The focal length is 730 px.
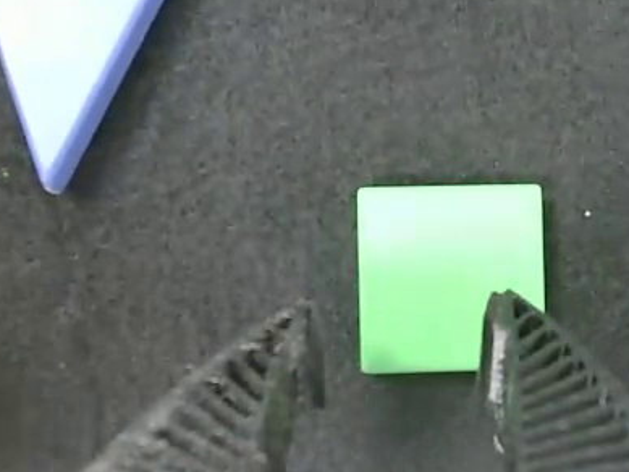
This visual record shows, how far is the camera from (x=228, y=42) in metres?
0.151

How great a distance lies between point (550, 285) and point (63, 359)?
98 millimetres

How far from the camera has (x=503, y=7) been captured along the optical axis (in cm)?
14.6

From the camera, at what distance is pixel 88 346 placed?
0.151 metres

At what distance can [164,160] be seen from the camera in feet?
0.495

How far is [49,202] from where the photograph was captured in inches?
6.01

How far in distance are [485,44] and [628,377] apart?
73 mm

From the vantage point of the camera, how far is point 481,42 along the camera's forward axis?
14.6cm

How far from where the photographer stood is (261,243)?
14.9 cm

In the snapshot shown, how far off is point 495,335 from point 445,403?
0.034 meters

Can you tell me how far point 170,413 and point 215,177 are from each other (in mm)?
59

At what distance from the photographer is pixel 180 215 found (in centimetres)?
15.0

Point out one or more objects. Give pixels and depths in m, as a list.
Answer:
- purple-blue triangle (91, 5): 0.145 m
- green square (450, 275): 0.138 m

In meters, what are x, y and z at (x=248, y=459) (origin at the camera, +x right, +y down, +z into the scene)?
(-0.008, 0.029, 0.096)

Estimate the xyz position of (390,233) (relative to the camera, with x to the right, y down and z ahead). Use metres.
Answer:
(0.014, 0.000, 0.139)

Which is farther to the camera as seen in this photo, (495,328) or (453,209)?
(453,209)

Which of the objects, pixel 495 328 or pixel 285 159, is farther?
pixel 285 159
